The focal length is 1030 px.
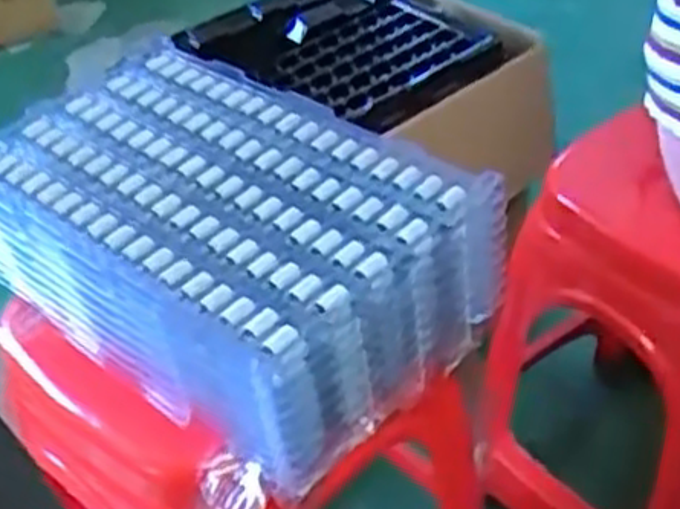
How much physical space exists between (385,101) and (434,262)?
2.009ft

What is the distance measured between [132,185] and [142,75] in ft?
0.565

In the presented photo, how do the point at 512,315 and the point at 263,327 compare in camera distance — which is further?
the point at 512,315

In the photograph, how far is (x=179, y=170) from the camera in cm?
78.1

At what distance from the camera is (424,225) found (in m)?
0.708

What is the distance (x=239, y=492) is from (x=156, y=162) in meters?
0.258

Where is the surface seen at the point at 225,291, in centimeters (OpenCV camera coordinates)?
(-7.5, 2.4, 67.4)

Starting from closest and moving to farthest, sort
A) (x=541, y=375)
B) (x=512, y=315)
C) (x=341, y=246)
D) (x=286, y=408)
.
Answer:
(x=286, y=408), (x=341, y=246), (x=512, y=315), (x=541, y=375)

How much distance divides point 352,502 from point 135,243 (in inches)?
23.63

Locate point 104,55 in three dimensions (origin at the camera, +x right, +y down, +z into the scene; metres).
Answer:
(-0.498, -0.420, 2.174)

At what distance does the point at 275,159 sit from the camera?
30.96 inches

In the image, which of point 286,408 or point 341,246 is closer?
point 286,408

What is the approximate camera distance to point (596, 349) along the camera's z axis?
1353 millimetres

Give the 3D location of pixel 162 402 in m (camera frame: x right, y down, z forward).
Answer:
(-0.129, 0.108, 0.750)

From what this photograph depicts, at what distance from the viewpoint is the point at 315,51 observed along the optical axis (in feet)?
4.546

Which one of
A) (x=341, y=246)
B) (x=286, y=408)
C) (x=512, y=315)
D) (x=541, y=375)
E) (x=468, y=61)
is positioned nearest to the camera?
(x=286, y=408)

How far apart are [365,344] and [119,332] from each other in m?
0.177

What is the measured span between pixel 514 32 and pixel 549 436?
21.82 inches

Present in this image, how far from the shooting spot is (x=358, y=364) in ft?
2.299

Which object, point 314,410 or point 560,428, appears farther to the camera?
point 560,428

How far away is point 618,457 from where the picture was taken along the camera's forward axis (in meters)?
1.406

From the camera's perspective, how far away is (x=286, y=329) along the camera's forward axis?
0.636 m

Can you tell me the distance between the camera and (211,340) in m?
0.654
